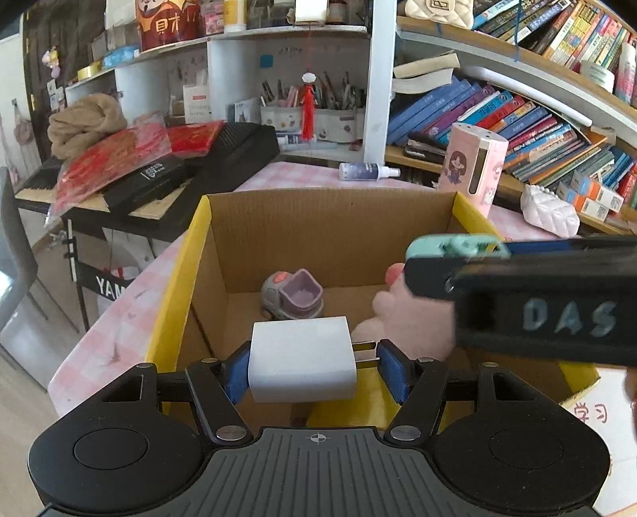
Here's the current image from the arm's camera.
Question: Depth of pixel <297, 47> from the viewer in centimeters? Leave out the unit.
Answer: 67.4

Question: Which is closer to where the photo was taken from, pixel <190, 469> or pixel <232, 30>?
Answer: pixel <190, 469>

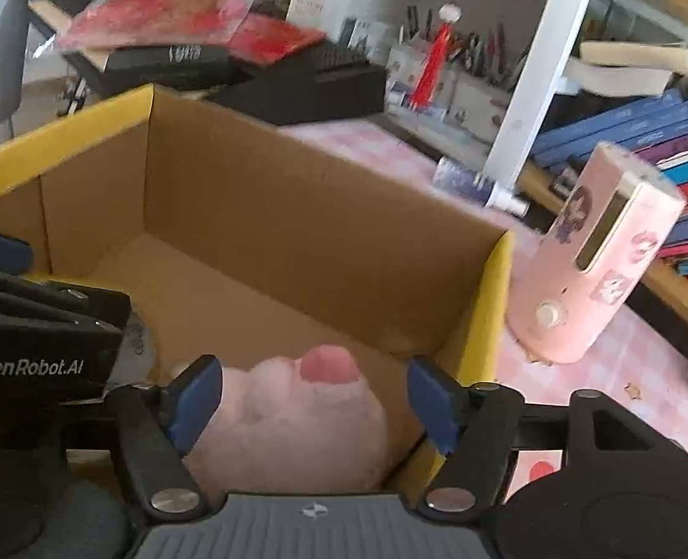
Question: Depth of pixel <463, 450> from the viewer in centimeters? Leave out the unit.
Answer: 7.2

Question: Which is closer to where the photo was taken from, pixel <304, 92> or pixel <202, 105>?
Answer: pixel <202, 105>

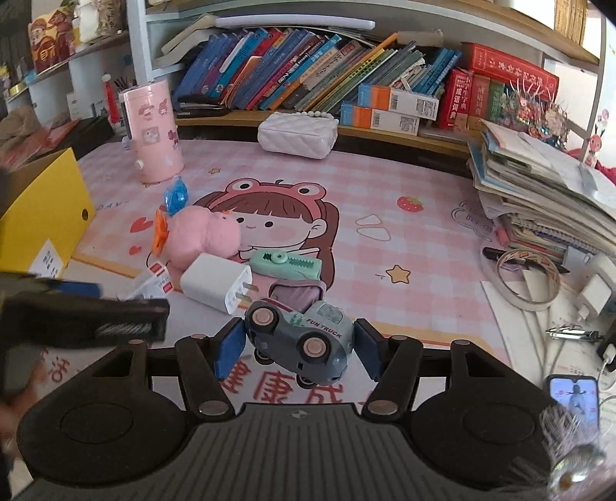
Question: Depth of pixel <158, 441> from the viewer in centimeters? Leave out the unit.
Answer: 4.3

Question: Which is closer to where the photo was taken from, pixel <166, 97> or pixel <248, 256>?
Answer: pixel <248, 256>

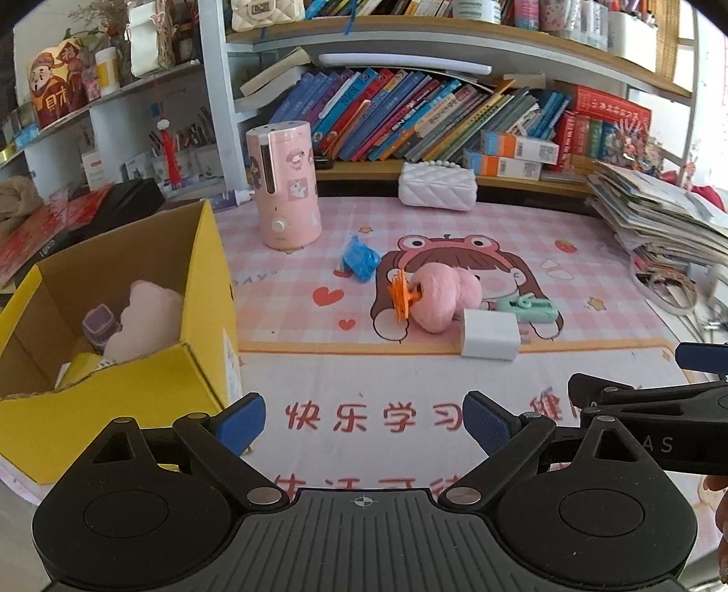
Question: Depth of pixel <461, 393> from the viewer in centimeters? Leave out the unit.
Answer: 26.3

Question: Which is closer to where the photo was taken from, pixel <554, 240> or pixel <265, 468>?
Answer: pixel <265, 468>

